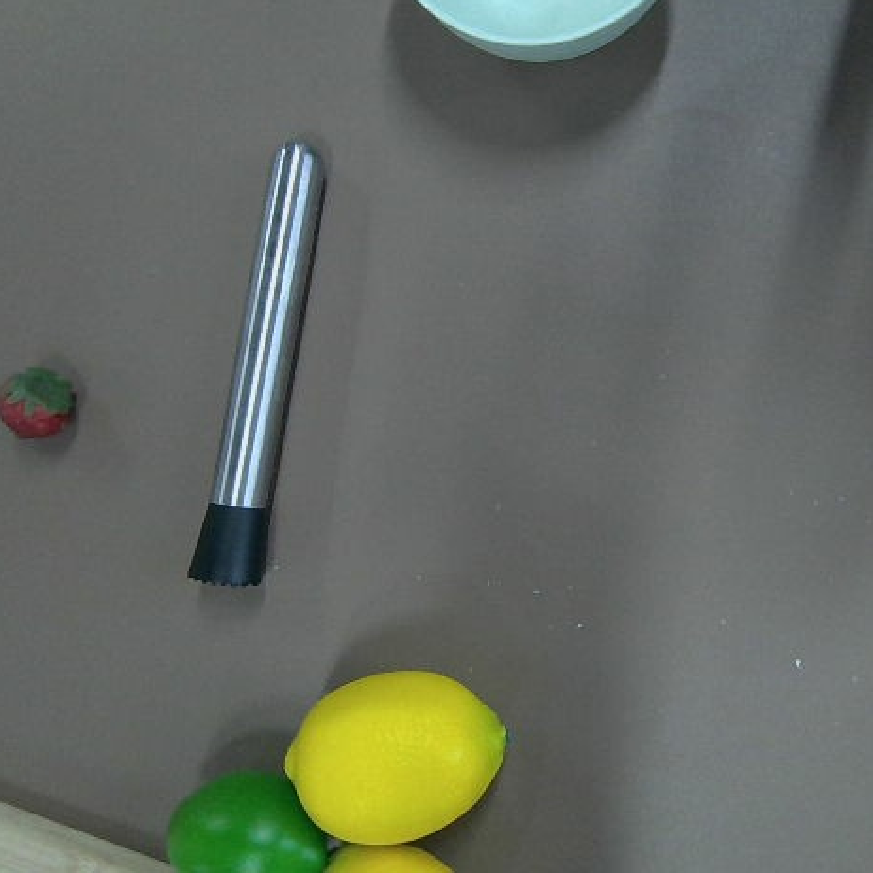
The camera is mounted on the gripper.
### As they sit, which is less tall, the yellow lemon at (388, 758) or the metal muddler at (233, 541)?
metal muddler

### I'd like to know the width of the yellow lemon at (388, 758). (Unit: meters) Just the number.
0.082

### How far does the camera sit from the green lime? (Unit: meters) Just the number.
0.361

